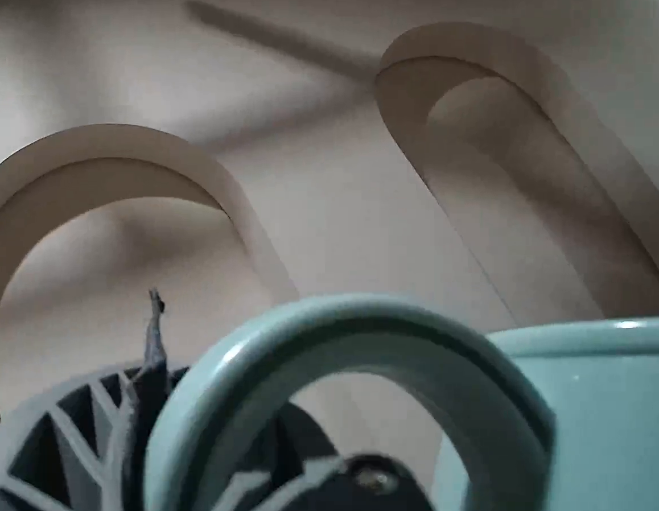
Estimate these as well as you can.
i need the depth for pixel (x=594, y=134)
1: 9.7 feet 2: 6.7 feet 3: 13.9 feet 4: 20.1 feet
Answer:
2
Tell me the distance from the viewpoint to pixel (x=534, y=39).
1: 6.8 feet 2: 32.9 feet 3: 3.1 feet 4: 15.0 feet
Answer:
1
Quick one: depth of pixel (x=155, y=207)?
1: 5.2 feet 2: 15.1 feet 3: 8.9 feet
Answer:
1
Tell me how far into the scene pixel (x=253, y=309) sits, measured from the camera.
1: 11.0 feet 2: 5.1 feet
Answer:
2
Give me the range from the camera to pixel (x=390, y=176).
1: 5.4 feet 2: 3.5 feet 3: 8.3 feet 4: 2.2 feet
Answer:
1
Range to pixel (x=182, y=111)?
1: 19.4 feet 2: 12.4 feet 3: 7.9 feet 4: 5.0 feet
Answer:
4
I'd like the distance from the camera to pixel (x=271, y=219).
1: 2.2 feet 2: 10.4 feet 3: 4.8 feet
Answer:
3
